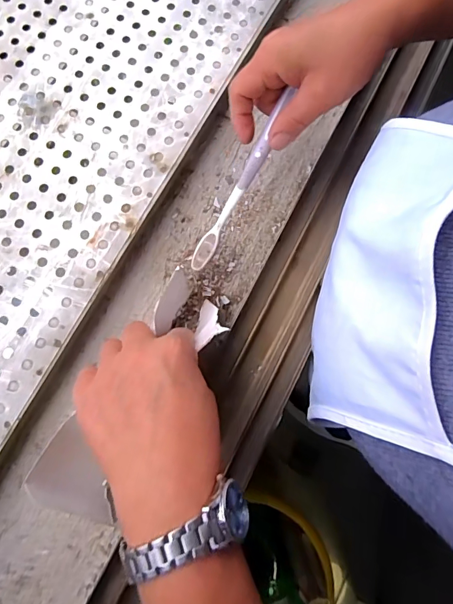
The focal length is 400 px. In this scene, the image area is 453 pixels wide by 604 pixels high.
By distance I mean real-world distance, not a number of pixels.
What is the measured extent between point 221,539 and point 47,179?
288 mm

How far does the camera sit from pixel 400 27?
9.02 inches

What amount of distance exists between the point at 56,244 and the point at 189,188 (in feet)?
0.404

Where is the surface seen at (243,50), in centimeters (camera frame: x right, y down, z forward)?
(1.7, -24.0, 33.3)

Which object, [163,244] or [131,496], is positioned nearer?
[131,496]

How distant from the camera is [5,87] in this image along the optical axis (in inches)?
13.16

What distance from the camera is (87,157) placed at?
334 millimetres

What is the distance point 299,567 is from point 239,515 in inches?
27.87

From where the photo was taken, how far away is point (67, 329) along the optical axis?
33.5 cm

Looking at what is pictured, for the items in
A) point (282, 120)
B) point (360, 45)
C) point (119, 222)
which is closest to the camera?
point (360, 45)

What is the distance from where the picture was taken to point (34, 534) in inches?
13.98

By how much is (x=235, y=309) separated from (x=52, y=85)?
0.262 m

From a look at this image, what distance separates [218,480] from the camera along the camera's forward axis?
0.243 metres

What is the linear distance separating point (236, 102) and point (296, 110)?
0.153ft

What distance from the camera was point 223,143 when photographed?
0.358 meters

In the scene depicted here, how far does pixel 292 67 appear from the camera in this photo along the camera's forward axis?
0.785 ft

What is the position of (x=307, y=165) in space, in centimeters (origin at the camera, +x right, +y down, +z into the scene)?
(7.7, -13.3, 35.6)

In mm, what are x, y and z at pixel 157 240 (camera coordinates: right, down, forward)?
(-61, -62, 359)

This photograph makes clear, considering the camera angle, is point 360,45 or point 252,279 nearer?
point 360,45

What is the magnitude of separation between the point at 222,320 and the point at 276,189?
0.129 meters

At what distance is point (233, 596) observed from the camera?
0.232m

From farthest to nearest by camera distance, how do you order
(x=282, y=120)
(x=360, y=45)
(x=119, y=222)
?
(x=119, y=222)
(x=282, y=120)
(x=360, y=45)

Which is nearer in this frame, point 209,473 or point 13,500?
point 209,473
